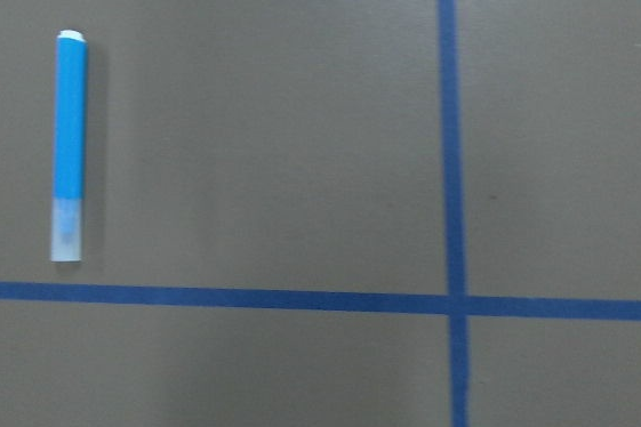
The blue pen — how long is it? A rough figure will do. Answer in a sentence.
I'd put the blue pen at 135 millimetres.
I'm about to grab the blue pen. How wide is it? A rough figure will do. Tell me briefly.
Approximately 17 millimetres.
How much distance separates the camera from the blue pen? A rough figure will do. Tell me briefly.
308 millimetres.
